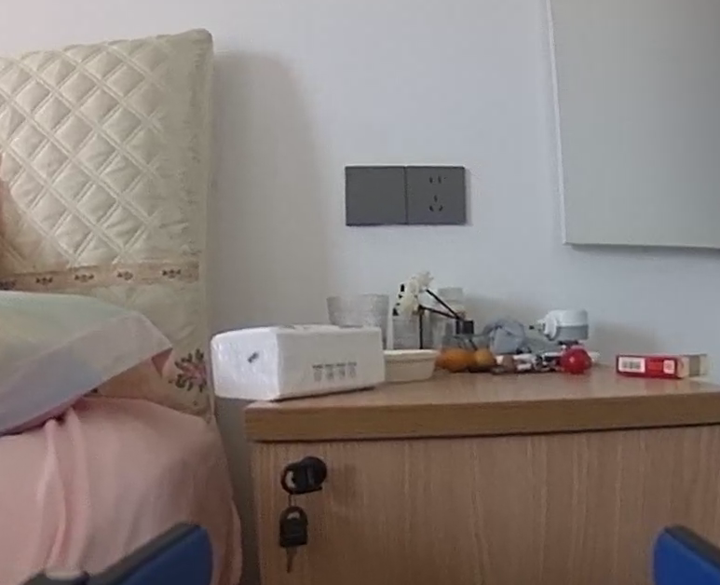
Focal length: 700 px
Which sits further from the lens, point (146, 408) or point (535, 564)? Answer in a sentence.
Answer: Of the pair point (535, 564) and point (146, 408), the one farther out is point (146, 408).
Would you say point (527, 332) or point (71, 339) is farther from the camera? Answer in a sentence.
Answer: In this photo, of point (527, 332) and point (71, 339), the more distant one is point (527, 332).
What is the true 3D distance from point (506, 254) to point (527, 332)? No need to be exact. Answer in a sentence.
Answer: In the real scene, point (506, 254) and point (527, 332) are separated by 14 centimeters, point to point.
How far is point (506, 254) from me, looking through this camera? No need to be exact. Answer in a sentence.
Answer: In this image, the depth of point (506, 254) is roughly 99 centimeters.
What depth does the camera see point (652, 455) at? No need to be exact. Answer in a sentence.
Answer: The range from the camera to point (652, 455) is 50 centimeters.
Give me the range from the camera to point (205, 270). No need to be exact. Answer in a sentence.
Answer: From the lens, point (205, 270) is about 89 centimeters away.
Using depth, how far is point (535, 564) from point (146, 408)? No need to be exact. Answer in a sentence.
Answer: A straight line from point (535, 564) to point (146, 408) would be 43 centimeters long.
